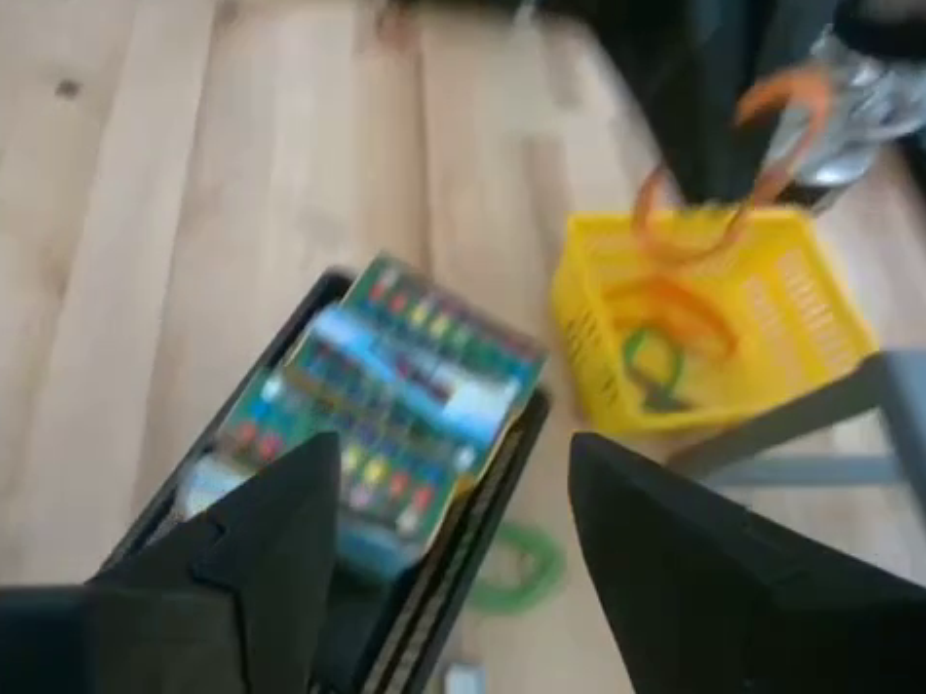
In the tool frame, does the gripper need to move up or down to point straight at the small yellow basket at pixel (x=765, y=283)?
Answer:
down
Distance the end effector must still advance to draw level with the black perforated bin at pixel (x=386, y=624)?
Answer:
0.11 meters
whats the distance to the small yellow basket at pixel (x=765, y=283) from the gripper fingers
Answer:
0.33 meters
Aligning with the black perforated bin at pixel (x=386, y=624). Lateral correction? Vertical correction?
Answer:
left 0.02 meters / down 0.14 meters
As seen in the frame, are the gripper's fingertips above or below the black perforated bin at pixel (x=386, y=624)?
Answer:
above
